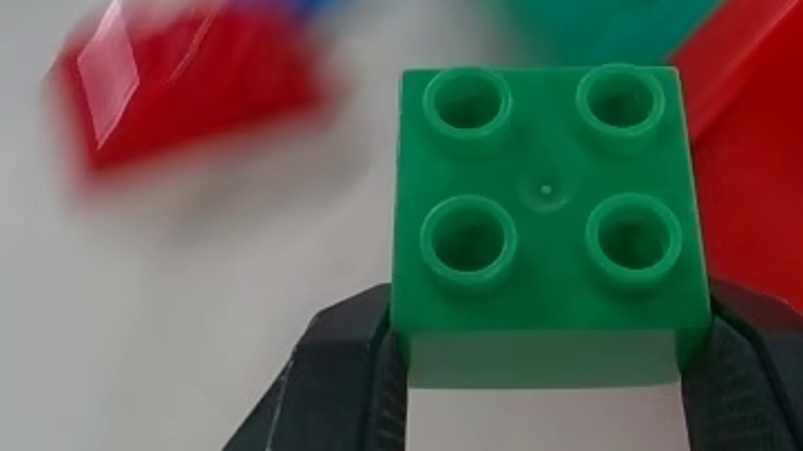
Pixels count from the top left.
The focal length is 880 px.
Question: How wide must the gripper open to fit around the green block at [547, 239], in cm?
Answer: Roughly 3.1 cm.

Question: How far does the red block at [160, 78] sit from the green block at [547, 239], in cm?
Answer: Roughly 13.9 cm.

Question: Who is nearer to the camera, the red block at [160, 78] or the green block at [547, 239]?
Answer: The green block.

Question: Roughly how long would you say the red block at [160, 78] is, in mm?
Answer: Roughly 56 mm.

